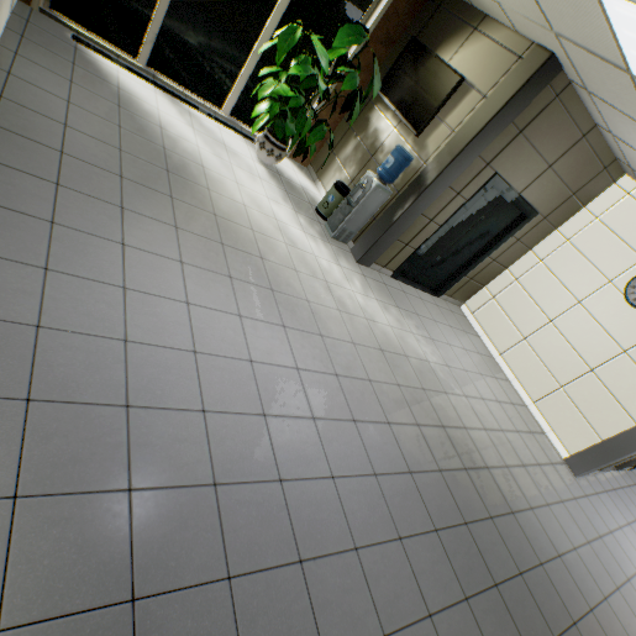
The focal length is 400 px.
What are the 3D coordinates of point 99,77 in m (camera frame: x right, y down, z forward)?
(-2.67, -2.92, 4.80)

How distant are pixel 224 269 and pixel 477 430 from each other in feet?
12.1

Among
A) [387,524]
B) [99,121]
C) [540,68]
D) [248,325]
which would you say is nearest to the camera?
[387,524]

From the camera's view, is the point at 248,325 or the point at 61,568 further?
the point at 248,325

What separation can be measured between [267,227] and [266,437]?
299cm

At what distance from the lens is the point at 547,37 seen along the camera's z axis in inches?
170

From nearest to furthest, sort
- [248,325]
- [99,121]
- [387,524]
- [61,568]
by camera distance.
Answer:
[61,568] → [387,524] → [248,325] → [99,121]

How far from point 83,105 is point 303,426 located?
405 cm

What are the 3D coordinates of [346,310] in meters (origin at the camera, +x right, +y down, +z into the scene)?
(0.34, -0.09, 4.92)

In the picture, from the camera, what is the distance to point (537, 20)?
13.6 ft

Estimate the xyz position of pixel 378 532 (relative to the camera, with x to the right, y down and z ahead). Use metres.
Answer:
(0.45, 1.61, 2.92)

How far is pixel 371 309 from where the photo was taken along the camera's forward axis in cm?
540

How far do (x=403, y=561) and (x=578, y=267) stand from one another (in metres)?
5.96

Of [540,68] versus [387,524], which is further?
[540,68]

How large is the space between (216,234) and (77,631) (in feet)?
11.2

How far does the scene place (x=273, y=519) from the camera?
244 cm

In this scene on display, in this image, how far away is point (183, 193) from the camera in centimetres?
428

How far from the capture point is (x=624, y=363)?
6041mm

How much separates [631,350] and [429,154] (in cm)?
413

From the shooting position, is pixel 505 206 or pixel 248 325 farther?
pixel 505 206

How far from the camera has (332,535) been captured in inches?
104

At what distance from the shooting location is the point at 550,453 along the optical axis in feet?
20.0

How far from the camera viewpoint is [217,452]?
2495 mm
